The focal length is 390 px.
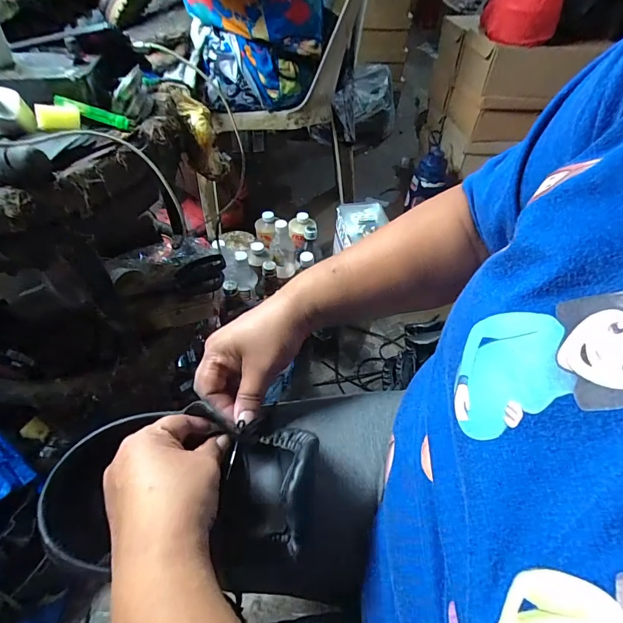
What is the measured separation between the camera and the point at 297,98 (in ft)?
2.762

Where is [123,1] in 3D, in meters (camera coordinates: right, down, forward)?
(-0.396, -0.653, 0.813)

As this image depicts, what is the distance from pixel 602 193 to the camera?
154 millimetres

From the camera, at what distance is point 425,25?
2.186 metres

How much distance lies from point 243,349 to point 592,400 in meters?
0.235

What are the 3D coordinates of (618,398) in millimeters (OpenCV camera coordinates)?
(105, 30, 132)

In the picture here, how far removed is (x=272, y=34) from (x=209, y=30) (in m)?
0.127

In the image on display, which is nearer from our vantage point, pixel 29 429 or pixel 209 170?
pixel 209 170

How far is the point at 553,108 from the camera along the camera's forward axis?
242 mm

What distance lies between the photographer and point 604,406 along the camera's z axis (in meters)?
0.134

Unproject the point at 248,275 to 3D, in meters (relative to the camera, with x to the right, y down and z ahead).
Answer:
(-0.143, -0.082, 0.873)

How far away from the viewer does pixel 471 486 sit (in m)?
0.158

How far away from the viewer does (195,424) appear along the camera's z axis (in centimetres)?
29.2

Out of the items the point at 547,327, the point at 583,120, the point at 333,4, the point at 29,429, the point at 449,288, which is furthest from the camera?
the point at 333,4

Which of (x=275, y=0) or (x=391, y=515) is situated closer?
(x=391, y=515)

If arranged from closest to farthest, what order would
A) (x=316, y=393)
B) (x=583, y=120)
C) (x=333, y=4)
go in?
1. (x=583, y=120)
2. (x=316, y=393)
3. (x=333, y=4)

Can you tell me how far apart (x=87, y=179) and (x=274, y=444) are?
30.0 cm

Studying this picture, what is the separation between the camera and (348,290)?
0.329m

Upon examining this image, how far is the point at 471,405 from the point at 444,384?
26mm

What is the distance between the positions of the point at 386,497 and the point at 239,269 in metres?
0.681

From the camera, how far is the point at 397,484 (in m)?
0.226

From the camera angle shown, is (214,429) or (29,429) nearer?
(214,429)

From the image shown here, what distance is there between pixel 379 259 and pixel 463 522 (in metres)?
0.217
